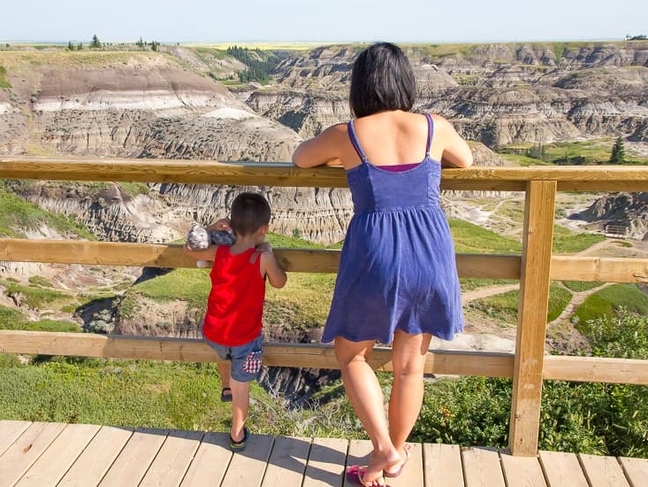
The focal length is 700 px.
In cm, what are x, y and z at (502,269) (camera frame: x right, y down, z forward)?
(77, 11, 302)

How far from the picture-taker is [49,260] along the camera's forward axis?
10.7 feet

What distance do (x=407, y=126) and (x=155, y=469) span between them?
179cm

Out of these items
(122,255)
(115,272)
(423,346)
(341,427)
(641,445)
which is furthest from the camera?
(115,272)

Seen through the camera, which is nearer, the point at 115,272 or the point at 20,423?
the point at 20,423

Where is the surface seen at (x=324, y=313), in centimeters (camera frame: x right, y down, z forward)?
(0, 293, 2909)

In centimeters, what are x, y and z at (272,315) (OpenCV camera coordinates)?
(-210, 296, 2859)

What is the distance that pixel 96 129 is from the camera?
73347mm

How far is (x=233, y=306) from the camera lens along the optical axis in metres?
2.94

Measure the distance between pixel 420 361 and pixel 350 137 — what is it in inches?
35.1

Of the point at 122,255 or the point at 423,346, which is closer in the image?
the point at 423,346

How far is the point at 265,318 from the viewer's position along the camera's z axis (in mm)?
27976

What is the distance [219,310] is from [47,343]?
40.2 inches

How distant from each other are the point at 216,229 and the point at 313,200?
53.9 meters

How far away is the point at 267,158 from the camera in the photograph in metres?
62.4

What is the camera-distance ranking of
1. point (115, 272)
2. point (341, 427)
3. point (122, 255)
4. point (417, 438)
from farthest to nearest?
point (115, 272) → point (341, 427) → point (417, 438) → point (122, 255)

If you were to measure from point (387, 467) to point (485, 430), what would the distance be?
1877 mm

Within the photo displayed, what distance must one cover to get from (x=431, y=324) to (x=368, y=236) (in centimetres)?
41

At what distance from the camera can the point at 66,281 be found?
126ft

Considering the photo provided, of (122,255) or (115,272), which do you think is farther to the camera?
(115,272)

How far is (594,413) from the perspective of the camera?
422 centimetres

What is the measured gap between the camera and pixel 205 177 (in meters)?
2.97

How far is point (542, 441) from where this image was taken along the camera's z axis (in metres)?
3.82
